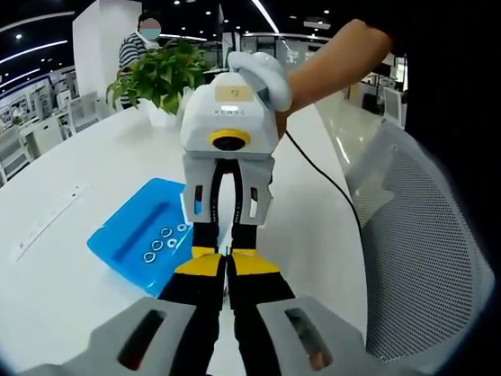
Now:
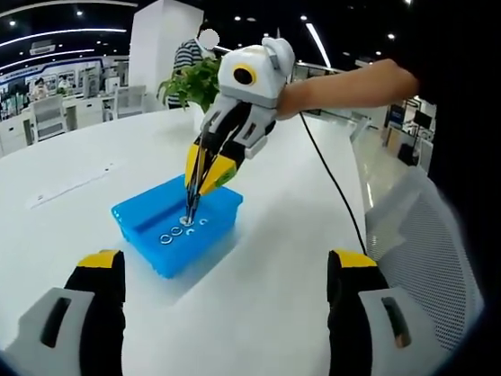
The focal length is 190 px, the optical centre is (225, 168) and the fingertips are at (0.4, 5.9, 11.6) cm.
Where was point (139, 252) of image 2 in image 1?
[126, 278]
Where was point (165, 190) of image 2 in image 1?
[137, 202]
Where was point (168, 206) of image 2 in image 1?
[143, 219]
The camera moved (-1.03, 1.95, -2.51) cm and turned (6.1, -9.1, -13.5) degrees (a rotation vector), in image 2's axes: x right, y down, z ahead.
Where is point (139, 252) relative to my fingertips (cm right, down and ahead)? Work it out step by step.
Match in image 1: (126, 278)
Lens distortion: too large to triangulate
Estimated depth ≈ 21.8 cm
Right of the camera ≈ -11.4 cm
Down from the camera ≈ 11.3 cm
From the fingertips = (right, down, depth) - fingertips = (-11.4, 11.3, 21.8) - (0.4, 5.9, 11.6) = (-11.8, 5.4, 10.2) cm
Would the fingertips close on that exact spot? no
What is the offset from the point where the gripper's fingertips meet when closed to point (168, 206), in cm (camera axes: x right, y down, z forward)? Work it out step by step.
Match in image 1: (143, 219)
Lens distortion: too large to triangulate
Estimated depth ≈ 32.2 cm
Right of the camera ≈ -10.0 cm
Down from the camera ≈ 6.8 cm
From the fingertips = (right, down, depth) - fingertips = (-10.0, 6.8, 32.2) - (0.4, 5.9, 11.6) = (-10.4, 0.9, 20.6) cm
Would the fingertips close on that exact spot? no
